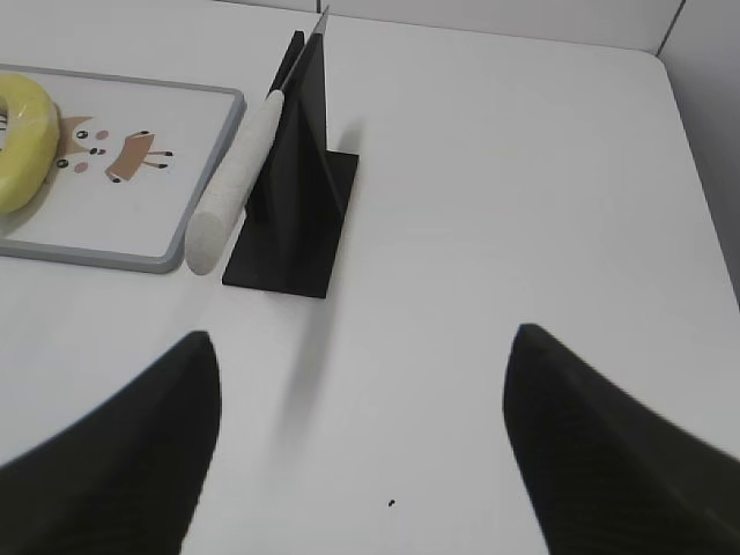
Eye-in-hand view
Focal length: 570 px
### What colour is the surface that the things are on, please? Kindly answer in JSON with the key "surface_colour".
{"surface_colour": "white"}

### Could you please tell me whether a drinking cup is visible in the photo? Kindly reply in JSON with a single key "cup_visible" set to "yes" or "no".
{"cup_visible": "no"}

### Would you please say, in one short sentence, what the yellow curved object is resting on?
The yellow curved object is resting on a grey-rimmed board with a cartoon animal on it.

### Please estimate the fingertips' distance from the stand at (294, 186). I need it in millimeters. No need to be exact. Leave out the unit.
285

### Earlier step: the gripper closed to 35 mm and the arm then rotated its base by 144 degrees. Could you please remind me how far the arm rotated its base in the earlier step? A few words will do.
144 degrees

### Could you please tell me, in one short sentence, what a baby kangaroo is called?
A baby kangaroo is called a joey.

